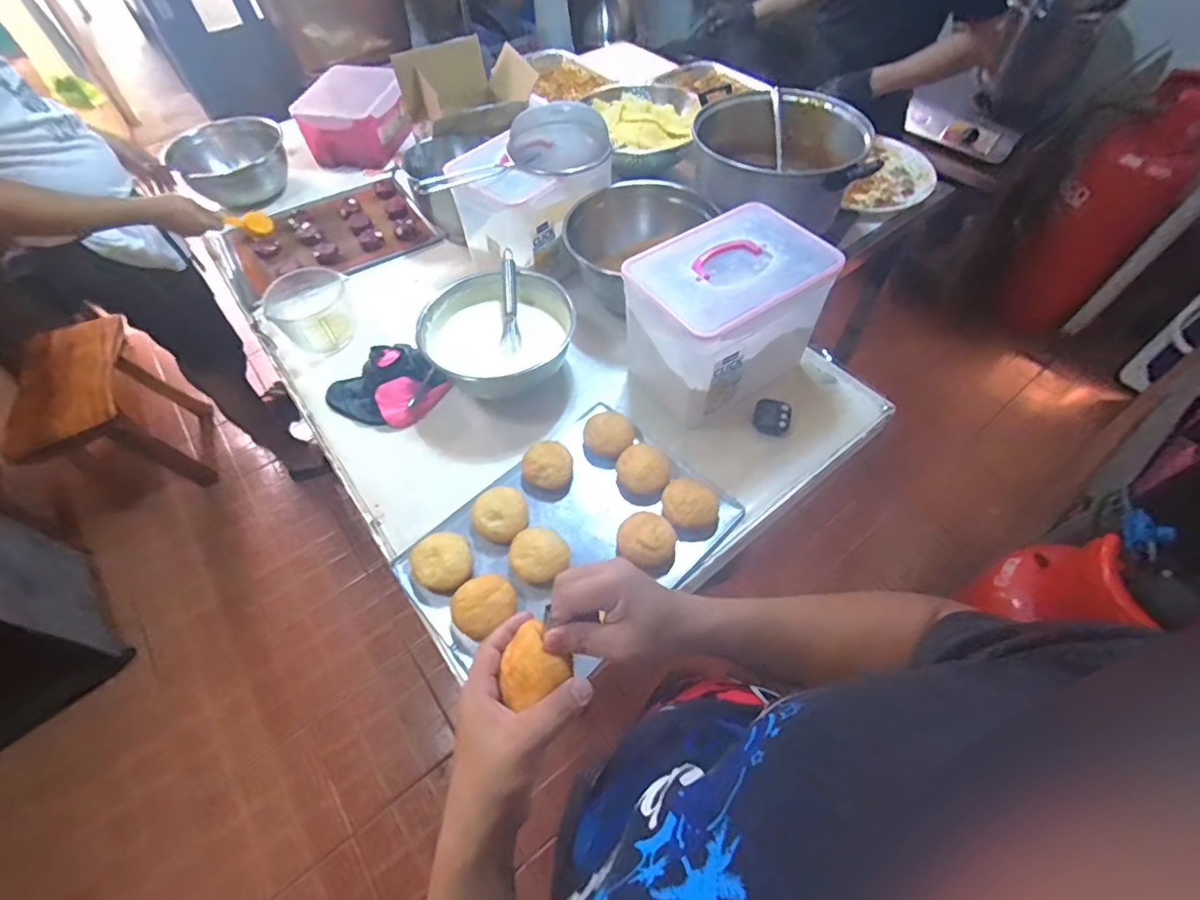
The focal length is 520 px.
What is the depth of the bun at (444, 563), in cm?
77.1
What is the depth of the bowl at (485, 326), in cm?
98.6
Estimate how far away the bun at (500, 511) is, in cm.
80.4
